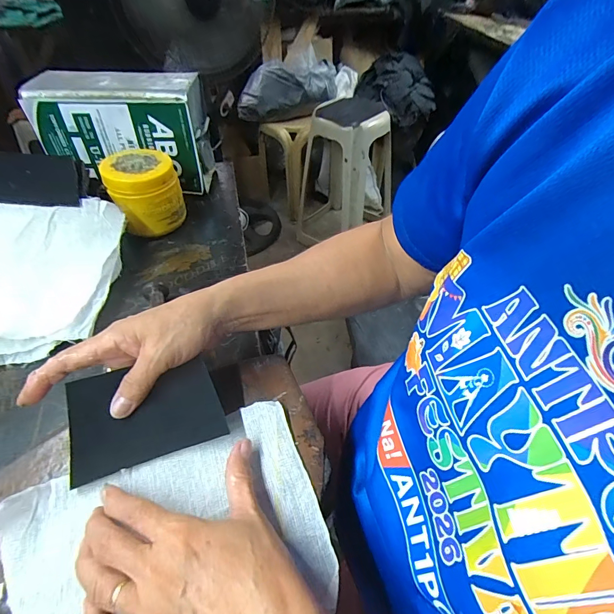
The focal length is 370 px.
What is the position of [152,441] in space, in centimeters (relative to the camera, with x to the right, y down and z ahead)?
(-12.3, 10.8, 29.7)

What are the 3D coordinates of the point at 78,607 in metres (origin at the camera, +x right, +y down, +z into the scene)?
(-0.144, 0.190, 0.235)

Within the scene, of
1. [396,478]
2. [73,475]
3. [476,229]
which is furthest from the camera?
[73,475]

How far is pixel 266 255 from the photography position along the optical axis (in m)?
1.645

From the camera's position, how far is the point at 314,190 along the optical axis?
6.153 ft

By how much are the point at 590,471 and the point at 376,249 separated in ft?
0.827

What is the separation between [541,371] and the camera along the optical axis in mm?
176

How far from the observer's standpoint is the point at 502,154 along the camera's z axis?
0.198m

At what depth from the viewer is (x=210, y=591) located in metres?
0.205

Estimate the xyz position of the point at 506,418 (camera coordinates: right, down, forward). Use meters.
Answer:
(0.101, 0.056, 0.188)

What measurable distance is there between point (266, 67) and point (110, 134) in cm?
114.3

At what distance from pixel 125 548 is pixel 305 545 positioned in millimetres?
116

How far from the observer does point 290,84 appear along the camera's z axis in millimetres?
1473

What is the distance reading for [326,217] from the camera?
183.6cm

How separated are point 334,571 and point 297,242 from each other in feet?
5.185

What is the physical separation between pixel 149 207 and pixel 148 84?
183 millimetres

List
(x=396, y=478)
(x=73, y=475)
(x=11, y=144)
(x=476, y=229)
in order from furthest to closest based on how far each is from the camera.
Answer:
1. (x=11, y=144)
2. (x=73, y=475)
3. (x=396, y=478)
4. (x=476, y=229)

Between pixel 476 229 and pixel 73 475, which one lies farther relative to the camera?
pixel 73 475

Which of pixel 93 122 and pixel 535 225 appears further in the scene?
pixel 93 122

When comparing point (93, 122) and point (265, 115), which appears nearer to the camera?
point (93, 122)

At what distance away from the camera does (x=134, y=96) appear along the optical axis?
516 mm

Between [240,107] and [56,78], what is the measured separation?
103.3cm

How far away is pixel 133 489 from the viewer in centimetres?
28.2
